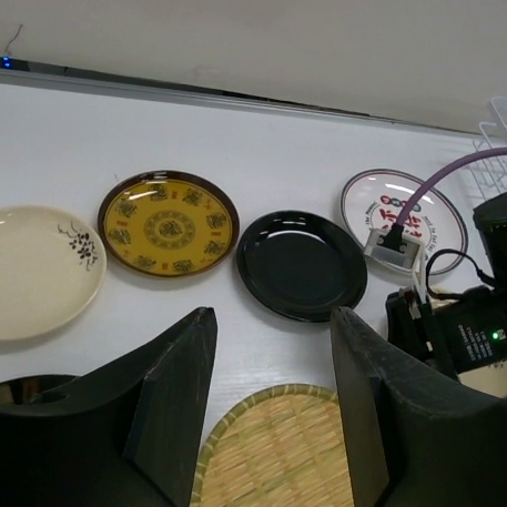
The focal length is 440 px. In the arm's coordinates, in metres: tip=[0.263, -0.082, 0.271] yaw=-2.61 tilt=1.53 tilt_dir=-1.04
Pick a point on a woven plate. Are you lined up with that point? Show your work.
Woven plate: at (274, 466)
Where the gripper would land if lowered vertically: (211, 469)
Gap right in the picture: about 0.052 m
Gap up in the picture: about 0.007 m
Picture right, in the arm's axes = (cos(yaw), sin(yaw)) = (cos(-2.61), sin(-2.61)) = (-0.862, -0.507)
Picture up, in the arm's axes = (-sin(yaw), cos(yaw)) = (0.507, -0.862)
Move = gap right * picture right + gap up * picture up = 0.052 * (-0.862, -0.507) + 0.007 * (0.507, -0.862) = (-0.041, -0.032) m
Target = tip + move = (0.263, -0.082) + (-0.041, -0.032) = (0.222, -0.114) m
Distance to move = sqrt((-0.041)^2 + (-0.032)^2) = 0.052 m
Lined up (within 0.02 m)? 0.052 >= 0.02, so no
